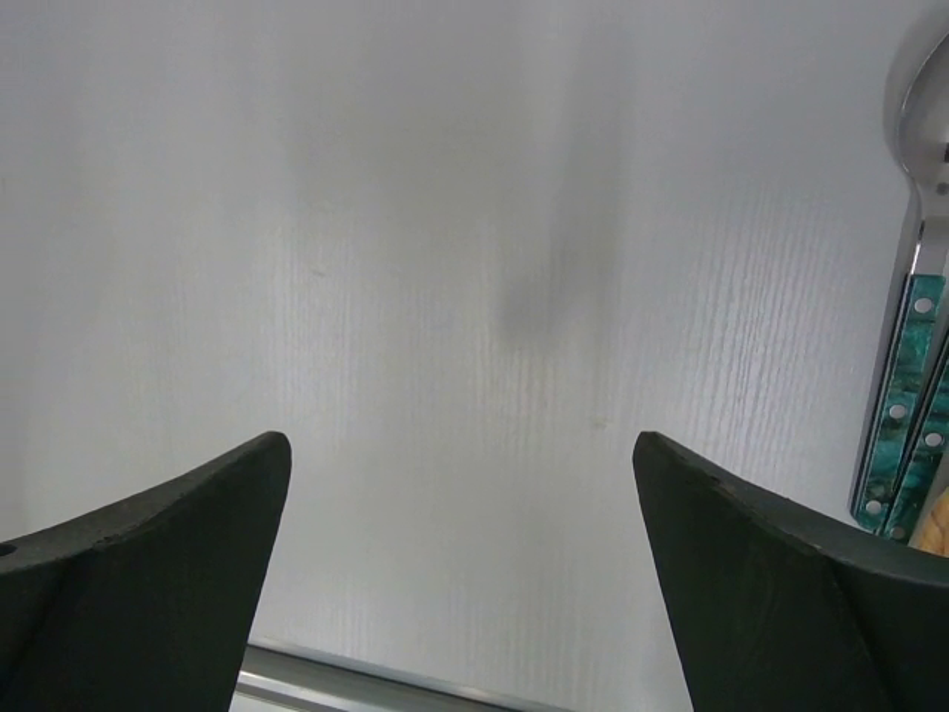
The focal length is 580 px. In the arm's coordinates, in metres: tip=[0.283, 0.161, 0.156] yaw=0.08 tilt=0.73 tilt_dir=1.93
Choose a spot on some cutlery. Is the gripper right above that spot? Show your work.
Cutlery: pixel (905, 399)
Where the gripper would land: (534, 351)
Error right in the picture ≈ 0.161 m
Error up in the picture ≈ -0.013 m
Picture right, in the arm's axes = (cos(yaw), sin(yaw)) = (cos(0.08), sin(0.08)) = (0.997, 0.080)
Picture up, in the arm's axes = (-sin(yaw), cos(yaw)) = (-0.080, 0.997)
Move = error right × picture right + error up × picture up = 0.161 × (0.997, 0.080) + (-0.013) × (-0.080, 0.997) = (0.162, 0.000) m
New position = tip + move = (0.283, 0.161) + (0.162, 0.000) = (0.445, 0.161) m
Distance to move = √(0.162² + 0.000²) = 0.162 m
Lined up (within 0.02 m)? 0.162 ≥ 0.02, so no
